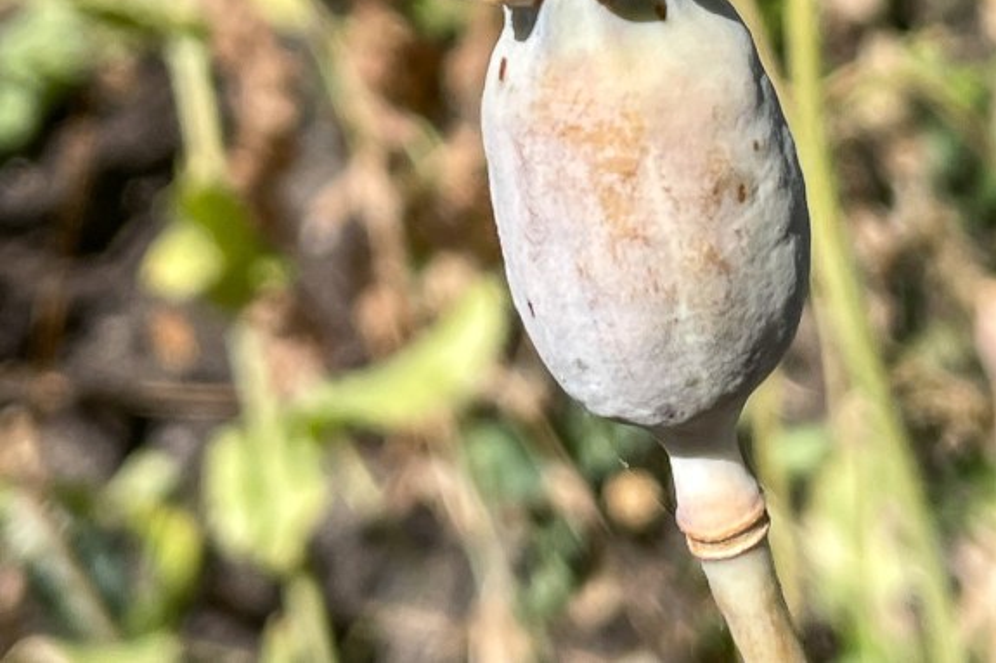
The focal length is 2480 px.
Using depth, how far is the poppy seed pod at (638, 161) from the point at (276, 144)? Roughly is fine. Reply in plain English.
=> They're about 365mm apart.
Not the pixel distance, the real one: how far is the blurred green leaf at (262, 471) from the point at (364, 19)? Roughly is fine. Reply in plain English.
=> I'd say 117mm.
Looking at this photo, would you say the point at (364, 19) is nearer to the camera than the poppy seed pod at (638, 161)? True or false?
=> False.
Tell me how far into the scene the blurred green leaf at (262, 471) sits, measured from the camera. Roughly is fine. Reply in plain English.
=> That's 512mm.
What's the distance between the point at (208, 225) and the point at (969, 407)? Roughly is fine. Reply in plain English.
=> About 194mm.
